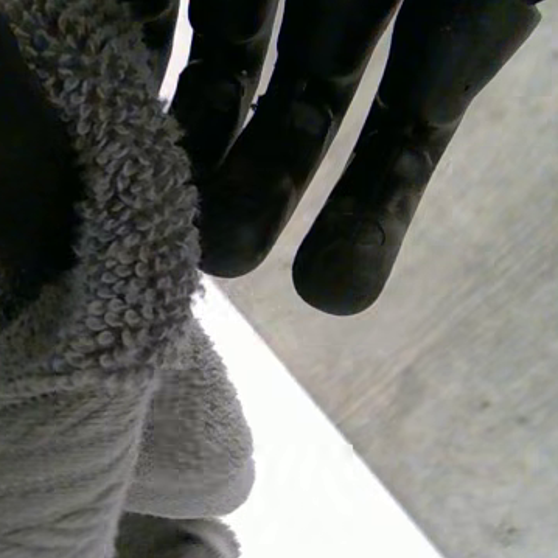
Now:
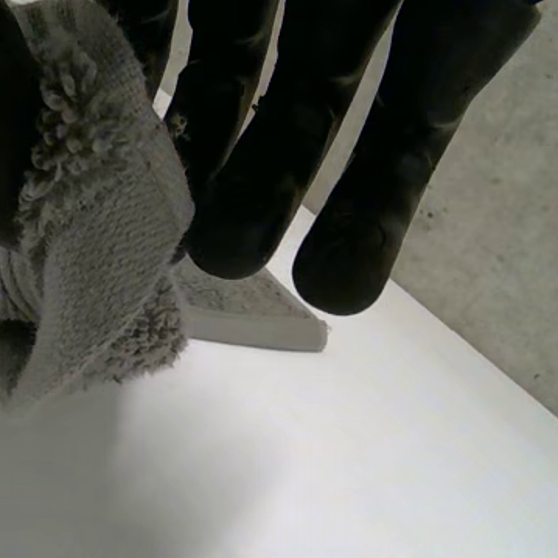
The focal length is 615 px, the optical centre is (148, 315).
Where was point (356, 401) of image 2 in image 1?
out of view
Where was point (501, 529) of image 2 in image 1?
out of view
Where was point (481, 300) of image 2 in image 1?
out of view
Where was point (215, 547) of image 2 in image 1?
out of view
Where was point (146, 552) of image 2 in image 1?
out of view
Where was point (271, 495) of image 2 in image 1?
out of view
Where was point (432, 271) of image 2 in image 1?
out of view
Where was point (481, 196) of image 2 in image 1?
out of view
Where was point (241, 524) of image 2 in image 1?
out of view
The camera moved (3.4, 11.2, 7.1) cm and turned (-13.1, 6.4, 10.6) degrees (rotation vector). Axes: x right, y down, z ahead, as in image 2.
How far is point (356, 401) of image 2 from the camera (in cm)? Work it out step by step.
Match in image 1: out of view, so can't triangulate
Estimated depth ≈ 34.7 cm
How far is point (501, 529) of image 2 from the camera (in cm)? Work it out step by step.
Match in image 1: out of view, so can't triangulate
Estimated depth ≈ 32.1 cm
